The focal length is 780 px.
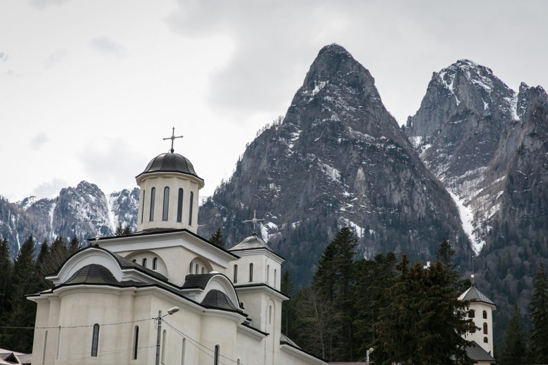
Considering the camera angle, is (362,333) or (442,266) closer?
(442,266)

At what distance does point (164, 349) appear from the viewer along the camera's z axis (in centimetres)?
3947

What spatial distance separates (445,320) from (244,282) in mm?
13594

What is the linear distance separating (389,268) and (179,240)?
129 feet

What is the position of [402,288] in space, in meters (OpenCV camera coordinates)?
(8.67, 7.13, 52.69)

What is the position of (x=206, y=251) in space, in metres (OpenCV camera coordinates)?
(-4.03, 4.15, 47.02)

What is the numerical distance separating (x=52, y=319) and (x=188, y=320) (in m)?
7.22

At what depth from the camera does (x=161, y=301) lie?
3980 cm

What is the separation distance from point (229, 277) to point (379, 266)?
2830 cm

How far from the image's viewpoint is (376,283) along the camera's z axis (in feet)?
252

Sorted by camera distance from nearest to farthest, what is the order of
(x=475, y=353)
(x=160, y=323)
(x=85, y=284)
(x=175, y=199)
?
(x=160, y=323) → (x=85, y=284) → (x=175, y=199) → (x=475, y=353)

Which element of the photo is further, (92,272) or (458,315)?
(458,315)

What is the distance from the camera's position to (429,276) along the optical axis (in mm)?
51599

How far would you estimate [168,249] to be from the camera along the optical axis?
44848 mm

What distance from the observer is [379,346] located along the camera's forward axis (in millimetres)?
52519

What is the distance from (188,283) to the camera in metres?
43.9

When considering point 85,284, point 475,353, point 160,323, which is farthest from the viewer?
point 475,353

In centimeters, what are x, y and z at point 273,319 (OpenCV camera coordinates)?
(-6, 945, 5388)

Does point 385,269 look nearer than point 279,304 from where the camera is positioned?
No

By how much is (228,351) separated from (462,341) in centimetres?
1585

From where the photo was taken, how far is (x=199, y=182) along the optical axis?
1915 inches

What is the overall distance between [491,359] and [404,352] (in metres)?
20.1

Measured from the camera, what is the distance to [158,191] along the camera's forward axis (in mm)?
47312
